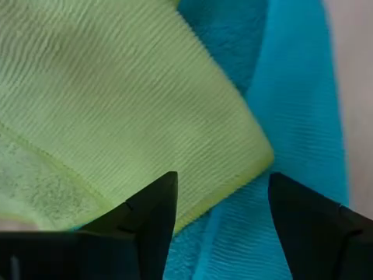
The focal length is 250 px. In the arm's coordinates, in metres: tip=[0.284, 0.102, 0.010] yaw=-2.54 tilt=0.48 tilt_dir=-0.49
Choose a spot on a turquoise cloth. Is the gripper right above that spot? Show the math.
Turquoise cloth: at (293, 117)
Going straight down, the gripper lands at: (227, 184)
Error right in the image ~ 0.030 m
Error up in the image ~ 0.031 m
Image right, in the arm's axes = (cos(yaw), sin(yaw)) = (cos(-2.54), sin(-2.54)) = (-0.824, -0.566)
Image up, in the arm's axes = (-sin(yaw), cos(yaw)) = (0.566, -0.824)
Move = error right * image right + error up * image up = 0.030 * (-0.824, -0.566) + 0.031 * (0.566, -0.824) = (-0.007, -0.043) m
Target = tip + move = (0.284, 0.102) + (-0.007, -0.043) = (0.277, 0.059) m
Distance to move = sqrt((-0.007)**2 + (-0.043)**2) = 0.044 m
Lined up (within 0.02 m)? 0.044 >= 0.02, so no
